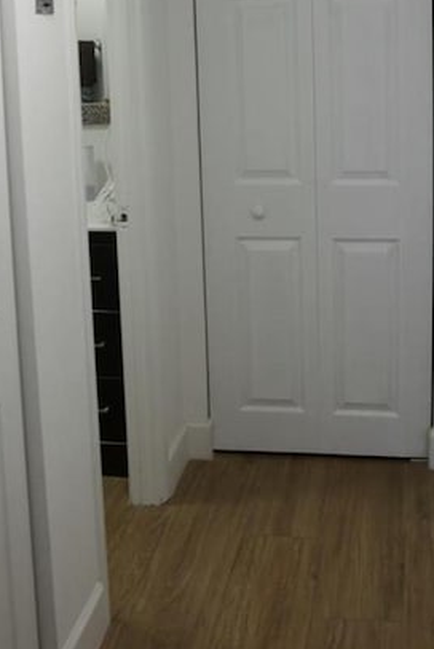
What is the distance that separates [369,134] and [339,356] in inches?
30.6

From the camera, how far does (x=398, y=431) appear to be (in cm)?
380

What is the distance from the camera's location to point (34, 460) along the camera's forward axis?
241 cm

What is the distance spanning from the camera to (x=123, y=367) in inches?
139

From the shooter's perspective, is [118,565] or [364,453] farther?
[364,453]

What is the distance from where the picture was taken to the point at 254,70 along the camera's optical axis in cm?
351

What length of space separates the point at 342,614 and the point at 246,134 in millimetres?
1552

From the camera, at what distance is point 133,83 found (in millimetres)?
3205

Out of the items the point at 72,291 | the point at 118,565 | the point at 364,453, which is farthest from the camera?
the point at 364,453

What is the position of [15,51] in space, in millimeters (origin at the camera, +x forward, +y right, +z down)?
(2132, -415, -558)

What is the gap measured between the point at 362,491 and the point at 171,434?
0.66m

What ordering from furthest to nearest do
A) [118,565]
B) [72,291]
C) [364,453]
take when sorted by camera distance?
1. [364,453]
2. [118,565]
3. [72,291]

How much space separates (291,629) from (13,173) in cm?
142

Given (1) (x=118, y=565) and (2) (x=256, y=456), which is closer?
(1) (x=118, y=565)

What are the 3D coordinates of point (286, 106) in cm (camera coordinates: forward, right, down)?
(353, 23, -73)

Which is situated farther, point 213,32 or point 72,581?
point 213,32

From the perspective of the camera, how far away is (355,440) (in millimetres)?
3839

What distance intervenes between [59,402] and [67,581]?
0.43 metres

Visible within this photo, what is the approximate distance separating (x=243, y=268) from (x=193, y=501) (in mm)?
793

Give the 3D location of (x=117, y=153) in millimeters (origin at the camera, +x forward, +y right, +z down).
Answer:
(3237, -306, -523)

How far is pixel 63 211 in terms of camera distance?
246 cm

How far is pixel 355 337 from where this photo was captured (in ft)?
12.2

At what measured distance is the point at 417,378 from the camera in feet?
12.2
